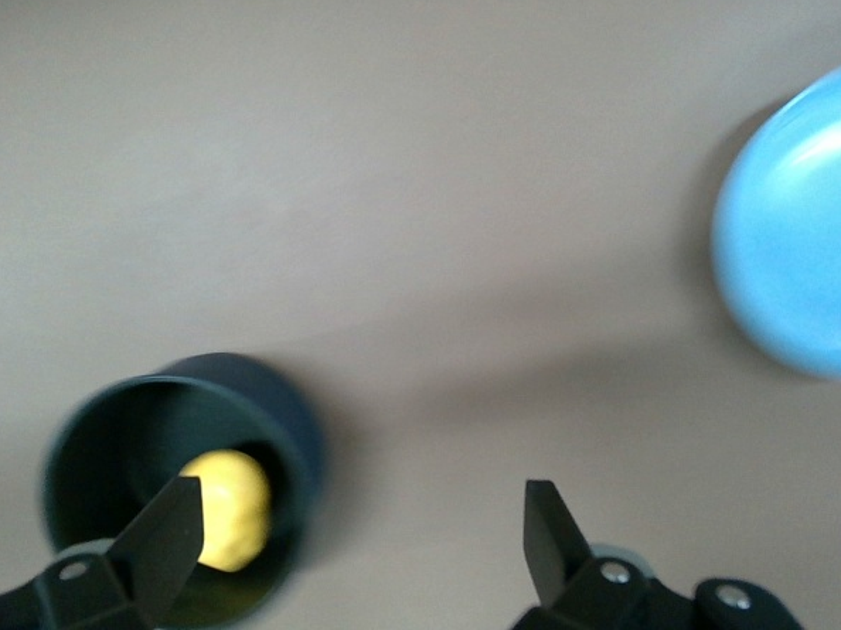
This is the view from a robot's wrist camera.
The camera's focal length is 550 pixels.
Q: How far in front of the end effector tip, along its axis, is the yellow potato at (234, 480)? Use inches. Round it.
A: Close to 8 inches.
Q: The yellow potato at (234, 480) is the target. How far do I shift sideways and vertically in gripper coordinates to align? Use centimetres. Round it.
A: It's 10 centimetres to the left and 9 centimetres down.
